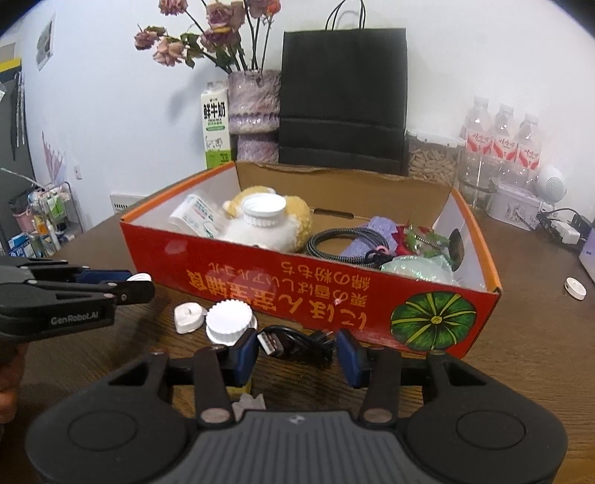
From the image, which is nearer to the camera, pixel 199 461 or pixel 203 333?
pixel 199 461

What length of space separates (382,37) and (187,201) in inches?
17.41

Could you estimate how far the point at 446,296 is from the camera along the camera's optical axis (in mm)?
154

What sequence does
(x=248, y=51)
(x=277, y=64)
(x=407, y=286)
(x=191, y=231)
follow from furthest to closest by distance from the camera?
(x=277, y=64)
(x=248, y=51)
(x=191, y=231)
(x=407, y=286)

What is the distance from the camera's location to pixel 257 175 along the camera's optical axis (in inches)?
16.10

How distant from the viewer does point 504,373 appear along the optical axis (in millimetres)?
166

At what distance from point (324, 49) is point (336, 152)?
22.0cm

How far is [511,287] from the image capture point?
0.838ft

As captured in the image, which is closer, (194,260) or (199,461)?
(199,461)

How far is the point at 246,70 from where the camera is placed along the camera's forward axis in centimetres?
47.2

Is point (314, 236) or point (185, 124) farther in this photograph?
point (185, 124)

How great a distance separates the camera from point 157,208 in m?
0.279

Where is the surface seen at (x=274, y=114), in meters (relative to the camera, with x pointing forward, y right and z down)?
(0.539, -0.051, -0.338)

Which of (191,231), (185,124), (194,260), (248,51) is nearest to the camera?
(194,260)

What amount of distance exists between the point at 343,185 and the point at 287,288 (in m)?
0.230

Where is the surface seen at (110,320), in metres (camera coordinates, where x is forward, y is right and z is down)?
(0.133, -0.110, 0.030)

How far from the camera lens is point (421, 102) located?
477 millimetres

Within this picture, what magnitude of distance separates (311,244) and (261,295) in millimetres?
105

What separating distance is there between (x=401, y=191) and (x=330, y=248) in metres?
0.133

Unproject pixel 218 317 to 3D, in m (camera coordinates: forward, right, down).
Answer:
(0.209, -0.062, 0.038)

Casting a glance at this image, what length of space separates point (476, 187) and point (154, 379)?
53.6cm

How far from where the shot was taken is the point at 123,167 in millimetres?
965

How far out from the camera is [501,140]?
0.405 m
